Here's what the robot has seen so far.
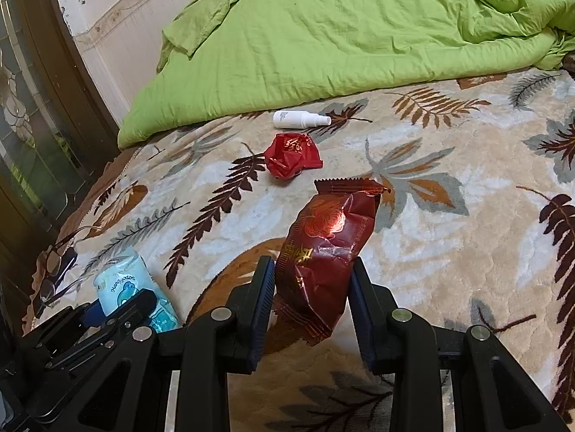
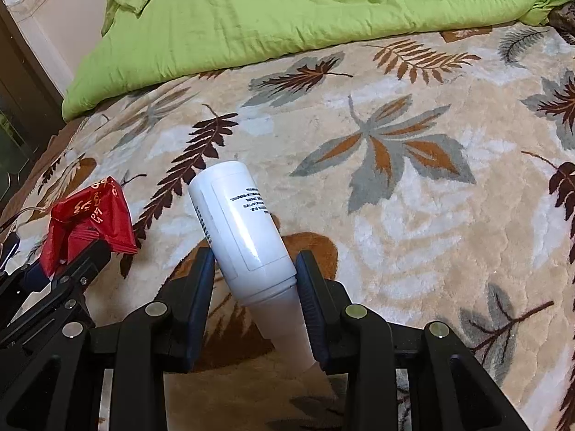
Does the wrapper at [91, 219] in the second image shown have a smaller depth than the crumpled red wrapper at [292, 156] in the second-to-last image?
Yes

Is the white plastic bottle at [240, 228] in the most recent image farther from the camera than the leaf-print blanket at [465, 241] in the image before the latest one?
No

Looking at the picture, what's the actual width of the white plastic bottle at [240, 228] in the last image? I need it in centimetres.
2.8 centimetres

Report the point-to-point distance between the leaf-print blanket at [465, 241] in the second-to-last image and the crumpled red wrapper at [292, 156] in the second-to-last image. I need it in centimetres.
21.5 centimetres

